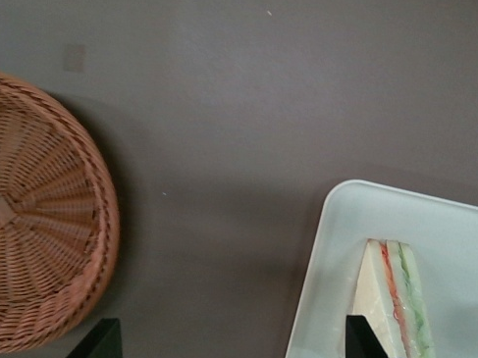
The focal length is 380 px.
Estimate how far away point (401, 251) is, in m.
0.40
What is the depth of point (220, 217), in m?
0.42
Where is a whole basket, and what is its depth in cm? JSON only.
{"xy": [30, 211], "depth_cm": 41.7}
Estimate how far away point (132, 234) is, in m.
0.43
